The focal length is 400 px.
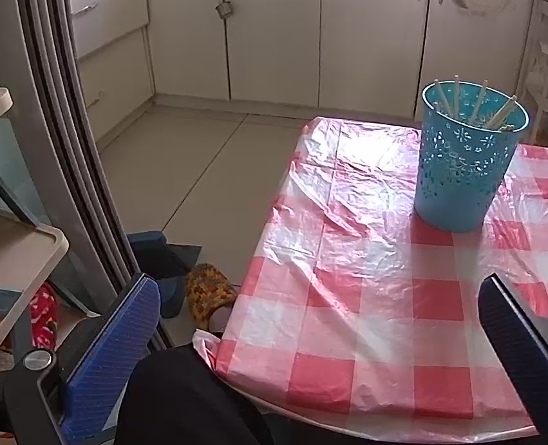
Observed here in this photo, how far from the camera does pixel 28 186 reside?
0.487m

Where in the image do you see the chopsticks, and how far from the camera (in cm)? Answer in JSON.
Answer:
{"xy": [502, 112], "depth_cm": 38.9}

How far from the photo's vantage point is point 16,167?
18.33 inches

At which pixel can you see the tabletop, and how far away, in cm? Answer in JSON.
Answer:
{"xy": [384, 295], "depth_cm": 40.7}

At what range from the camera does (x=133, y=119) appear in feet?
5.204

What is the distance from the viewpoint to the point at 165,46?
4.854 ft

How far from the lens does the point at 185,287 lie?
898mm

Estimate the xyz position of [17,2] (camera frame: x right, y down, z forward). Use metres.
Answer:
(-0.262, -0.199, 0.285)

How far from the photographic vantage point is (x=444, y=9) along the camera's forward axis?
1081 mm

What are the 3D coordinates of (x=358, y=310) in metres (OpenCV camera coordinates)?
(0.084, 0.091, 0.393)

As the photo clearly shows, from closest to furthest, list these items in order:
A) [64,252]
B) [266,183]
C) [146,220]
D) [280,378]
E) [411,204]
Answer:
1. [280,378]
2. [64,252]
3. [411,204]
4. [146,220]
5. [266,183]

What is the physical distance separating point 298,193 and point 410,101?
40.22 inches

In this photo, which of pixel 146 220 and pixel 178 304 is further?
pixel 146 220

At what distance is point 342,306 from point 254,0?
4.061 feet

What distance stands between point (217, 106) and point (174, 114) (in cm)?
19.9

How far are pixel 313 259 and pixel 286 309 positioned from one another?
0.254ft

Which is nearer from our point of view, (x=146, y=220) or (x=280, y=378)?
(x=280, y=378)

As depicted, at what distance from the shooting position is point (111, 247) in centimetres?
54.8

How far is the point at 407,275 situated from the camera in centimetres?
42.4

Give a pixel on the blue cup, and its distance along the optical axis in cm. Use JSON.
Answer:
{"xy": [468, 166], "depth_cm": 39.4}
